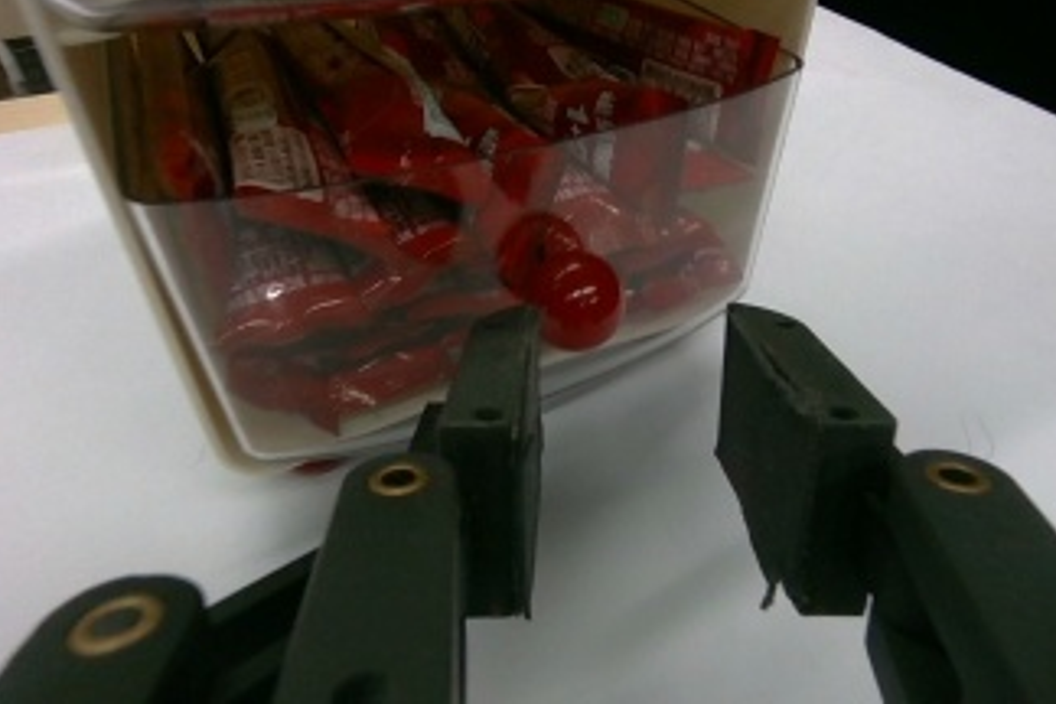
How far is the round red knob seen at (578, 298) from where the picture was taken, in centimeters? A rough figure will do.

10 cm.

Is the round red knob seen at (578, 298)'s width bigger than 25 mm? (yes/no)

No.

